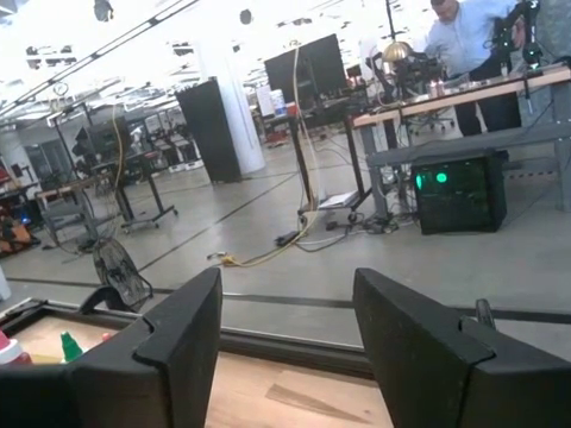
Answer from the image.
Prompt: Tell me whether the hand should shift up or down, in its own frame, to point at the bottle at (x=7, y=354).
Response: Down

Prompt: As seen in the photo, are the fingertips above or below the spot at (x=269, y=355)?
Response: Above

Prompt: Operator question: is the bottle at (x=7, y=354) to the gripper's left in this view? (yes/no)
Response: Yes

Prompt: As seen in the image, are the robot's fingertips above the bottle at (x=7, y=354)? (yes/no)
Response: Yes

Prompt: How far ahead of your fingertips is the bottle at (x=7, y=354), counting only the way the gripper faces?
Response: 0.227 meters

